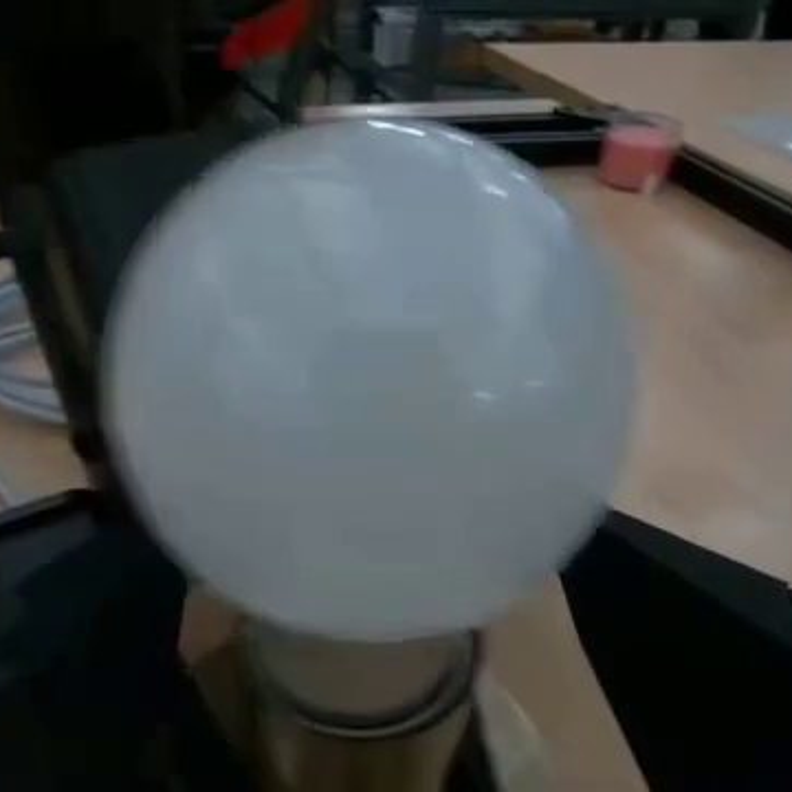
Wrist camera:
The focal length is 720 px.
Width-wise, the bulb comes in at 5.4 cm.
The bulb is at a depth of 6.9 cm.
